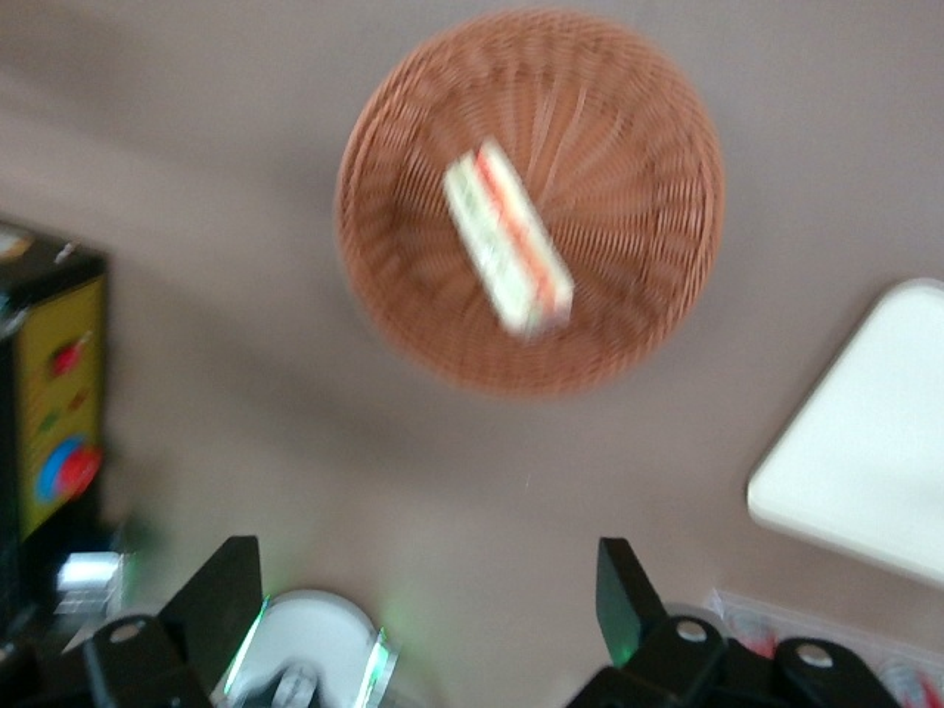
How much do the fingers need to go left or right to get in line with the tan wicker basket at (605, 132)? It's 11.6 centimetres right.
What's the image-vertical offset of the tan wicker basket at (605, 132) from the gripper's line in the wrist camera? 18.3 centimetres up relative to the gripper axis.
